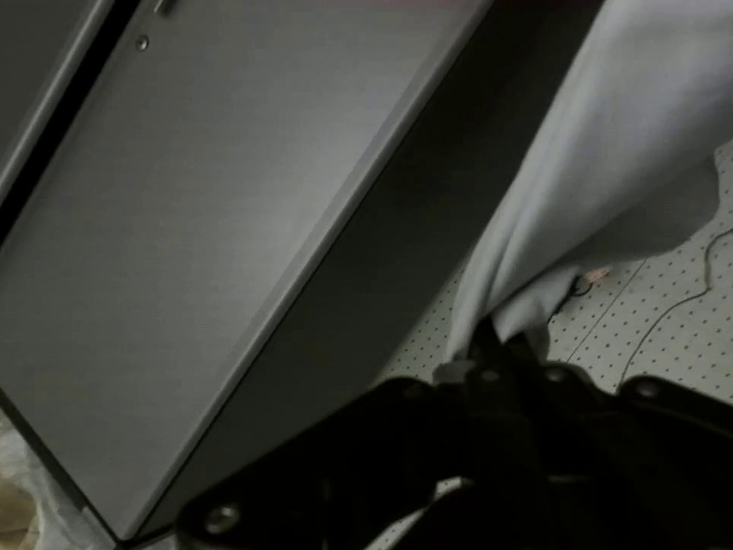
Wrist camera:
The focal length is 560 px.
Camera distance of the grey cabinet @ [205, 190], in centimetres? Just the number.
72.4
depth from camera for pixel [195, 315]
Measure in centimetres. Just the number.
71.5
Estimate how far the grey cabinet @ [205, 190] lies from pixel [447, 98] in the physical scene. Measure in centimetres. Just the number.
32.4
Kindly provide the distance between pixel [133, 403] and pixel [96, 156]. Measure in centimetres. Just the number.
34.7
